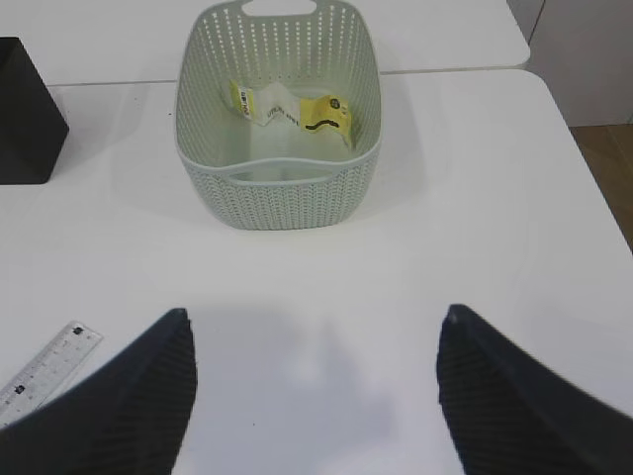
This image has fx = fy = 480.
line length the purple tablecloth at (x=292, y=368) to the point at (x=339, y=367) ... Can't see any purple tablecloth.
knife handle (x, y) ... Not in this picture.
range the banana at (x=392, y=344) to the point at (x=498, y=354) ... Banana not found.
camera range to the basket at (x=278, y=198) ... 14.0 inches.
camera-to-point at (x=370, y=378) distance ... 13.1 inches.
